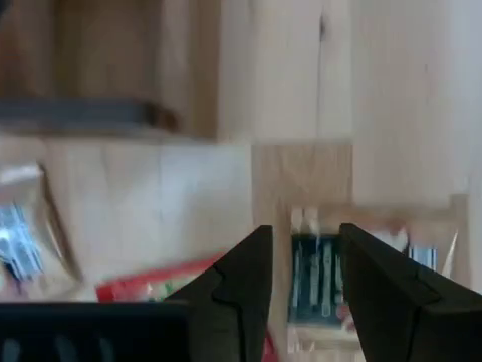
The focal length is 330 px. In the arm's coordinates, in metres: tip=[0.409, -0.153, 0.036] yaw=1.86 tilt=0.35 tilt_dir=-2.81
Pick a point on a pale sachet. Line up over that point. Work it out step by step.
Pale sachet: pixel (316, 284)
Going straight down, the gripper lands at: (303, 226)
Offset right in the picture ≈ 0.007 m
Offset up in the picture ≈ -0.027 m
Picture right, in the arm's axes = (cos(yaw), sin(yaw)) = (cos(1.86), sin(1.86)) = (-0.285, 0.958)
Picture up, in the arm's axes = (-sin(yaw), cos(yaw)) = (-0.958, -0.285)
Move = offset right × picture right + offset up × picture up = 0.007 × (-0.285, 0.958) + (-0.027) × (-0.958, -0.285) = (0.024, 0.014) m
New position = tip + move = (0.409, -0.153) + (0.024, 0.014) = (0.433, -0.139) m
Distance to move = √(0.024² + 0.014²) = 0.028 m
Already lined up (within 0.02 m)? 0.028 ≥ 0.02, so no
